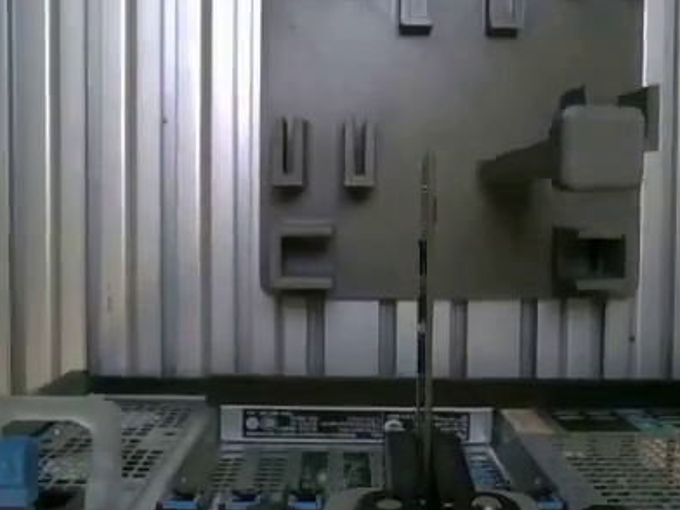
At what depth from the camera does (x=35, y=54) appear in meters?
0.361

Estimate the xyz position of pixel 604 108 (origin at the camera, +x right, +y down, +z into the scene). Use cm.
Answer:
(9.1, -5.0, 22.9)

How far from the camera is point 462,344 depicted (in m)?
0.374

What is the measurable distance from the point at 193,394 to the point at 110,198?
11.2 cm

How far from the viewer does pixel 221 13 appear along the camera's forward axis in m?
0.363

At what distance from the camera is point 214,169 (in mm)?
365

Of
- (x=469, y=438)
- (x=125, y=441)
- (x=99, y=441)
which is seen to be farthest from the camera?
(x=469, y=438)

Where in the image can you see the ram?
(422, 269)

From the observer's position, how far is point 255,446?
1.139ft

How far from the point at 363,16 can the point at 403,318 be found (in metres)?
0.163

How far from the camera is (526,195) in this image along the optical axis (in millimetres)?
365

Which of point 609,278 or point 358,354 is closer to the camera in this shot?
point 609,278

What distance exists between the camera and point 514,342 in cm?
37.4

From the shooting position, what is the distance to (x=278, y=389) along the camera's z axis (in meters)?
0.358

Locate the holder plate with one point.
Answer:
(389, 61)

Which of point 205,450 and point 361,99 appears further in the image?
point 361,99

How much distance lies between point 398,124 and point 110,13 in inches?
6.40

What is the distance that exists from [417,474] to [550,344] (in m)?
0.269

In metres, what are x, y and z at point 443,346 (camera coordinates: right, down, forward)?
(0.057, 0.050, 0.374)
